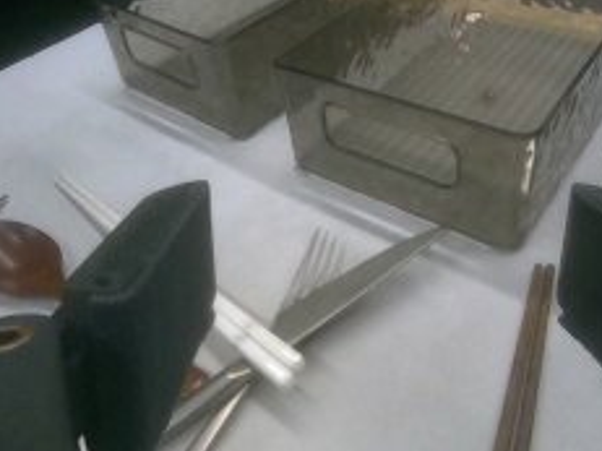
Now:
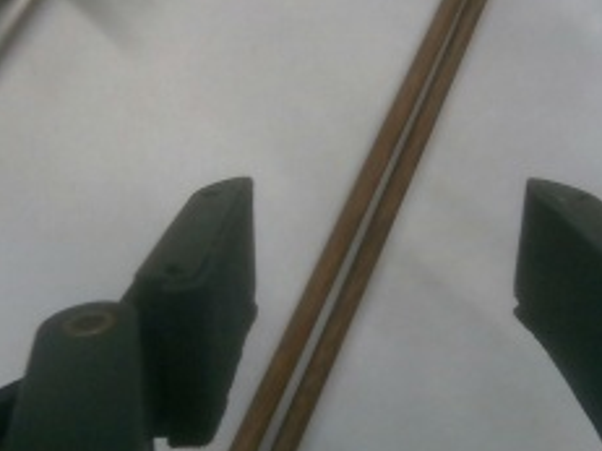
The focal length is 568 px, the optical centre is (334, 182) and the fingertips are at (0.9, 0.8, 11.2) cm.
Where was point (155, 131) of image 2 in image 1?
out of view
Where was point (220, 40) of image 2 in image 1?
[362, 421]
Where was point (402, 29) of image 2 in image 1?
[487, 400]
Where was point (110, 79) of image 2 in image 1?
out of view
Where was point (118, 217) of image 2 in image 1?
out of view
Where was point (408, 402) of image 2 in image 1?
out of view
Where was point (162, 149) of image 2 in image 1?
out of view
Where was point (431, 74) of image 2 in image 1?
[515, 428]
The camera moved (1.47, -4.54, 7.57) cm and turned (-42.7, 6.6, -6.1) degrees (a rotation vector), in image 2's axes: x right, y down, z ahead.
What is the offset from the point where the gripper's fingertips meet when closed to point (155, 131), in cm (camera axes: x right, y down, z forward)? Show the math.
Match in image 1: out of view, so can't triangulate
Estimated depth: about 15.9 cm
Right of the camera = (x - centre x) * depth / focal length = (155 - 334) * 15.9 / 568 = -5.0 cm
Down from the camera = (y - centre y) * depth / focal length = (131 - 182) * 15.9 / 568 = -1.4 cm
Offset = (right, down, depth) - fingertips = (-5.0, -1.4, 15.9) - (0.9, 0.8, 11.2) = (-5.9, -2.2, 4.7) cm
If I closed now, would that point be between the fingertips? no
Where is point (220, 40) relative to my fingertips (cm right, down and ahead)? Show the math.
Match in image 1: (362, 421)
Lens distortion: small
Corrected for the turn = (362, 421) rotated by (42.7, -6.6, 6.1) degrees = (292, -25)
Disparity in x = 292 - 220 = 72 px
Pixels from centre = 292 - 334 = -42 px
Depth = (focal length * move right - pixels from centre * move ahead) / disparity = (568 * 1.47 - (-42) * 7.57) / 72 = (834.96 - (-317.94)) / 72 = 1152.9 / 72 = 16.0 cm
Right of the camera = (x - centre x) * depth / focal length = (220 - 334) * 16.0 / 568 = -3.2 cm
Down from the camera = (y - centre y) * depth / focal length = (40 - 182) * 16.0 / 568 = -4.0 cm
Offset = (right, down, depth) - fingertips = (-3.2, -4.0, 16.0) - (0.9, 0.8, 11.2) = (-4.1, -4.8, 4.8) cm
If I closed now, would that point be between the fingertips? no
